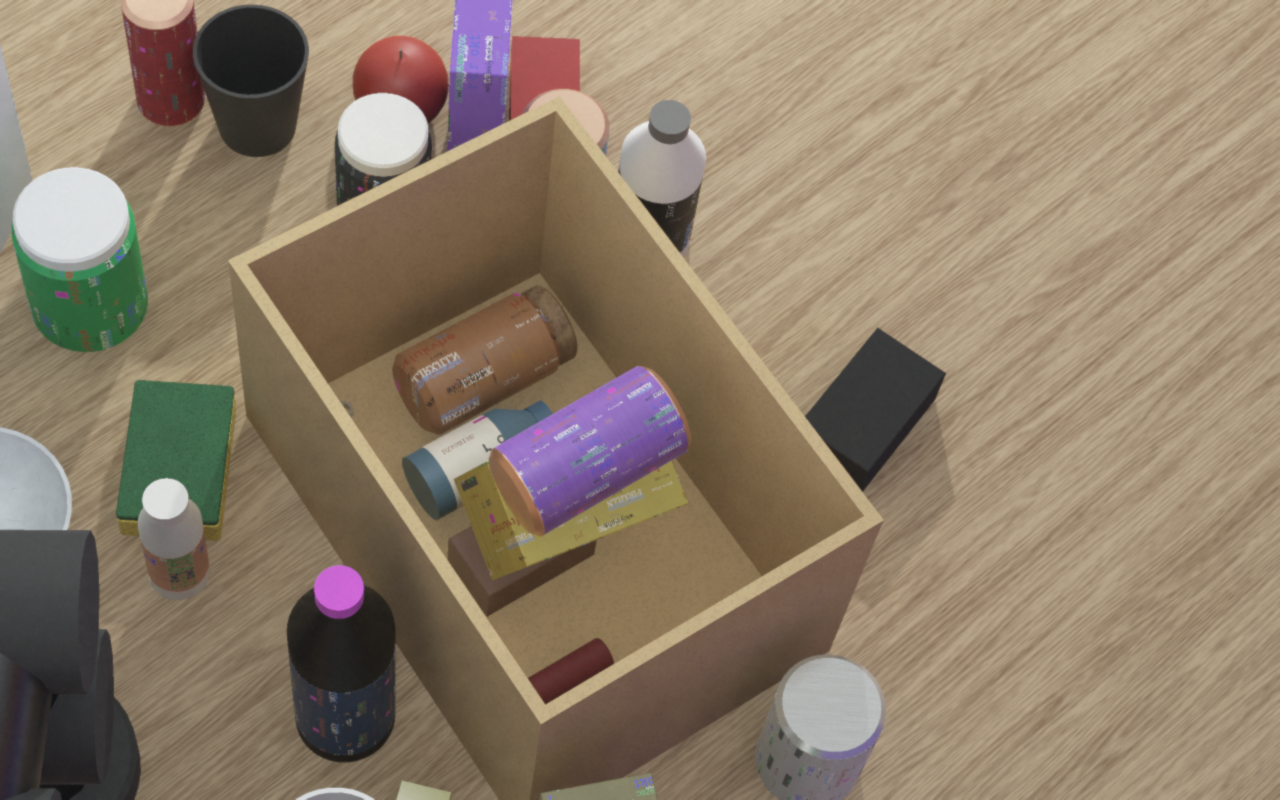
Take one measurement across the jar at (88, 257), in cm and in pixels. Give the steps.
Real span ≈ 8.4 cm
Edge pixels: (20, 270), (139, 249)
Apparent span = sqrt((139 - 20)^2 + (270 - 249)^2) = 121 px
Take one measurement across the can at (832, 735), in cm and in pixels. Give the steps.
Real span ≈ 7.1 cm
Edge pixels: (769, 712), (871, 750)
Apparent span = sqrt((871 - 769)^2 + (750 - 712)^2) = 109 px
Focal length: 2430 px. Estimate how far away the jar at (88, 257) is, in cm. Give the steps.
Depth = focal length * real span / apparent span = 2430 * 8.4 / 121 = 168.7 cm
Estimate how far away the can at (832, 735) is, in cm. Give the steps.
Depth = focal length * real span / apparent span = 2430 * 7.1 / 109 = 158.3 cm
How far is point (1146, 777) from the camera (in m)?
1.719
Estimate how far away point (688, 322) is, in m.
1.651
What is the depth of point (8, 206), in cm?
182.3
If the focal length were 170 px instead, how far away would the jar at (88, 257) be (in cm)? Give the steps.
Depth = focal length * real span / apparent span = 170 * 8.4 / 121 = 11.8 cm
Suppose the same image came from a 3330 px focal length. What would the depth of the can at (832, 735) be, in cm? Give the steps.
Depth = focal length * real span / apparent span = 3330 * 7.1 / 109 = 216.9 cm
